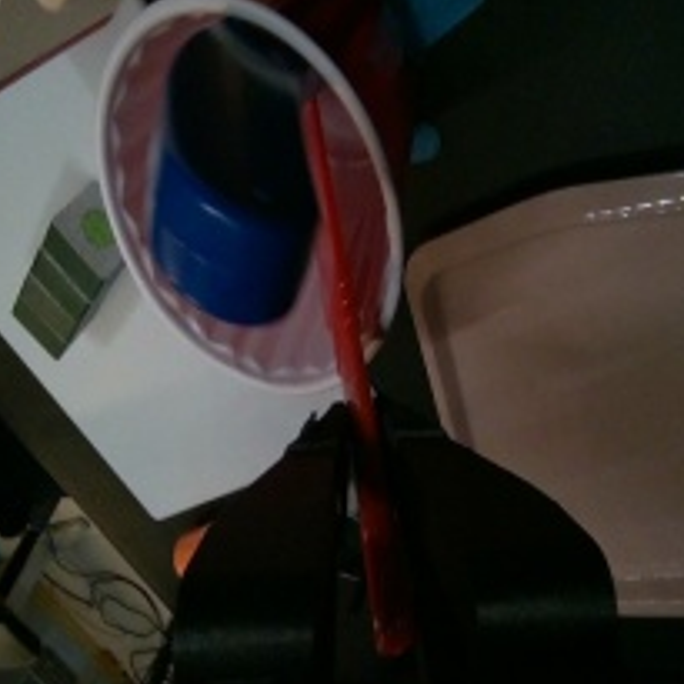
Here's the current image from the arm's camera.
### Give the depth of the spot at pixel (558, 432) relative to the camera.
29.3 cm

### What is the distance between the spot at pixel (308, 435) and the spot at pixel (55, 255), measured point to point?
22.9 cm

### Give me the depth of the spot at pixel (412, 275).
26.3 cm

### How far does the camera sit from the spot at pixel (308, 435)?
11.9 cm

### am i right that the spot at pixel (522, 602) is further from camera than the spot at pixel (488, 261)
no

